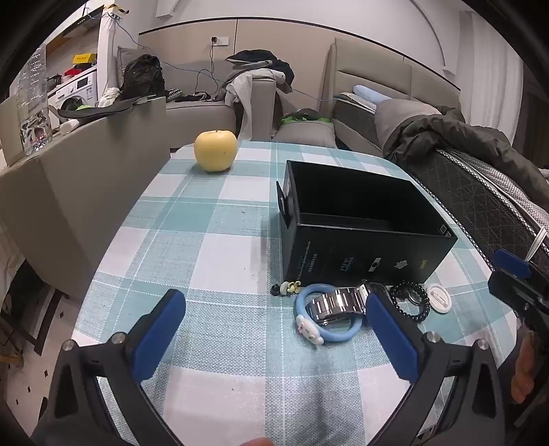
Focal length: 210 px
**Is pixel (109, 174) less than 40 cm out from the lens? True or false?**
true

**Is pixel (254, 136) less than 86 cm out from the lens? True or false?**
false

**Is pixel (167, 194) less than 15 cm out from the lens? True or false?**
false

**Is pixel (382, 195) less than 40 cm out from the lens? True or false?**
true

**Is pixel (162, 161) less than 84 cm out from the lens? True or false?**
true

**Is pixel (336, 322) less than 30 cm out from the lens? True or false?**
true

